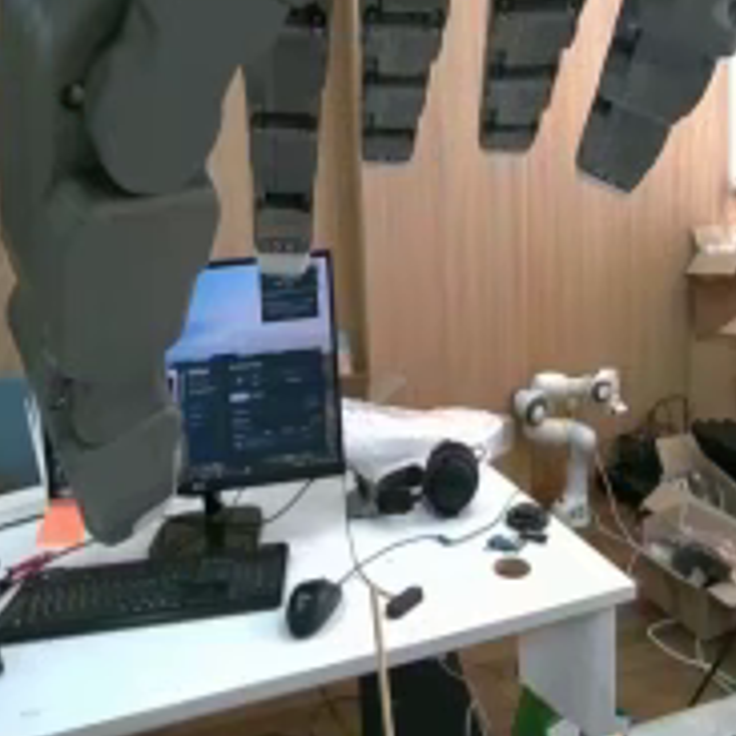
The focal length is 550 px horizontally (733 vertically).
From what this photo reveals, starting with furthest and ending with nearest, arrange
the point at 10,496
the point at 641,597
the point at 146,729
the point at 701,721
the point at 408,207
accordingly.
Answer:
the point at 408,207 > the point at 641,597 > the point at 10,496 > the point at 146,729 > the point at 701,721

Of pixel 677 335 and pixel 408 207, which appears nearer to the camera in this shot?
pixel 408 207

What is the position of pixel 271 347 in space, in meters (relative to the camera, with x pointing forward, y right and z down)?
(1.052, -0.183, -0.029)

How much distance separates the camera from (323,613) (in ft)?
2.60

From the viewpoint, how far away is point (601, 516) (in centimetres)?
287.7

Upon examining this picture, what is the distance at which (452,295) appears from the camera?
2.75 metres

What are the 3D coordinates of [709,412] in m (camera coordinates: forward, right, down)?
(2.933, 1.854, 0.181)

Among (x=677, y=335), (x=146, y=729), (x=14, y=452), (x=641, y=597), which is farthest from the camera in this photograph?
(x=677, y=335)

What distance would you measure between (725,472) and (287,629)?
2.15m

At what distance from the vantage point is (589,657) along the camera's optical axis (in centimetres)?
79.8

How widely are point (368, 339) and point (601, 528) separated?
139.3cm

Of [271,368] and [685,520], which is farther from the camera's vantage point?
[685,520]

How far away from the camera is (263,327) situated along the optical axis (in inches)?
41.40

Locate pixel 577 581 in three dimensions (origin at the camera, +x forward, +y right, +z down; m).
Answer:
(0.831, 0.317, 0.243)

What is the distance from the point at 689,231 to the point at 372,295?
1839mm

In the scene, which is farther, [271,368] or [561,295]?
[561,295]

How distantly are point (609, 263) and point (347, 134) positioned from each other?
4.866 feet

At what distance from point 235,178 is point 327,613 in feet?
6.86

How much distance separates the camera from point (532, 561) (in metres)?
0.89

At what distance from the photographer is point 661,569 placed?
214.2 cm

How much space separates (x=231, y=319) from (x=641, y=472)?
2.56 meters

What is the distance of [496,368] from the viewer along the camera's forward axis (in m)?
2.83

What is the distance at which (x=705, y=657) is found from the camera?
191.7 cm
